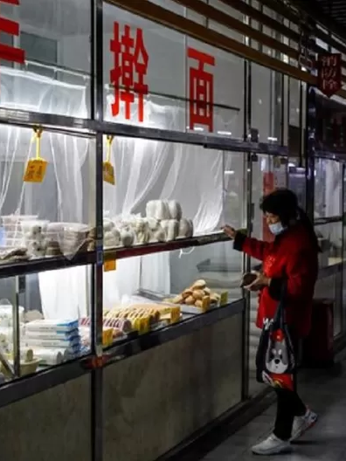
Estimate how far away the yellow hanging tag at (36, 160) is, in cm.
399.0
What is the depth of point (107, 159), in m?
4.598
